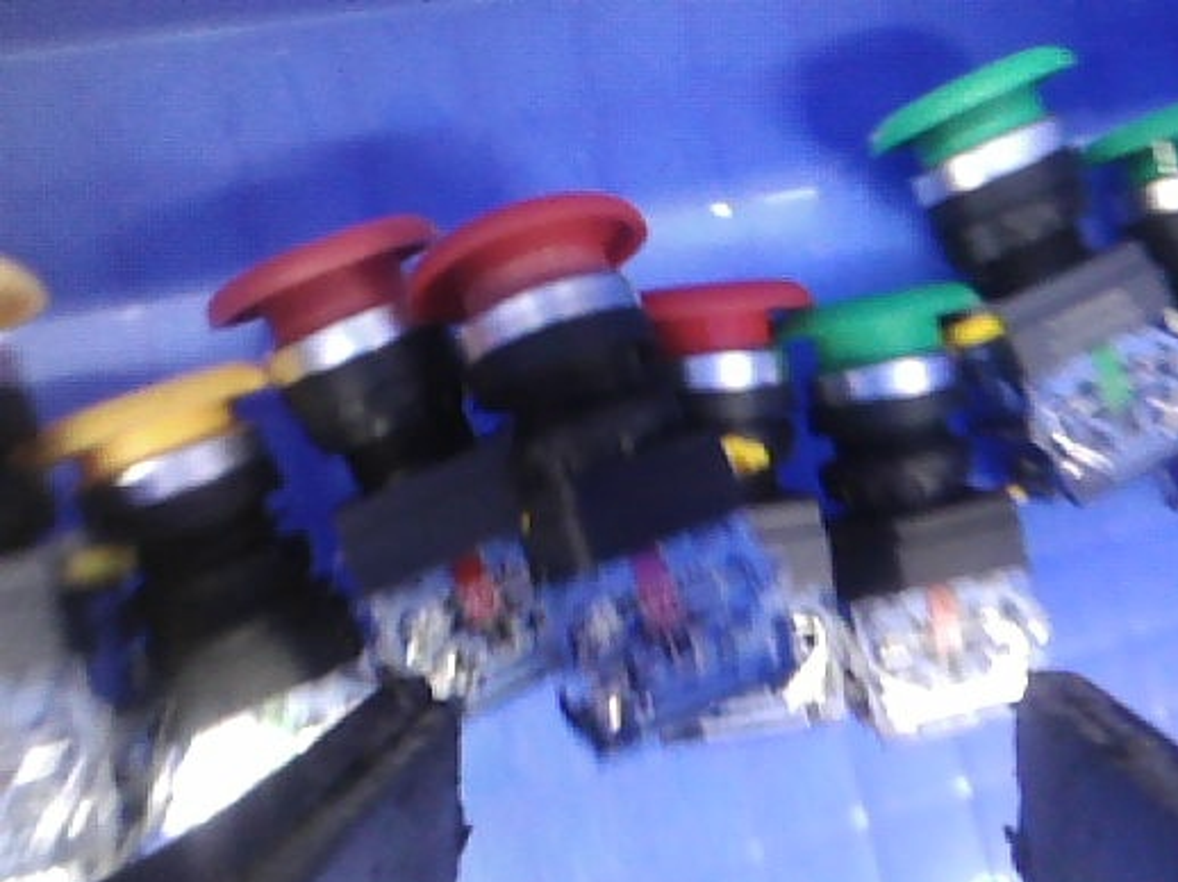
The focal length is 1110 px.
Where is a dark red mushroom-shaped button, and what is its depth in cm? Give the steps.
Location: (342, 273)
Edge pixels: (311, 241), (339, 318)
Apparent span = √((339 - 311)² + (318 - 241)²) = 82 px
Real span ≈ 1.2 cm
Depth = focal length · real span / apparent span = 1110 · 1.2 / 82 = 16.2 cm
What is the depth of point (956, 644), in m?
0.20
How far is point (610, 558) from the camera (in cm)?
15.9
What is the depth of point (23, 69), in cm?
19.0
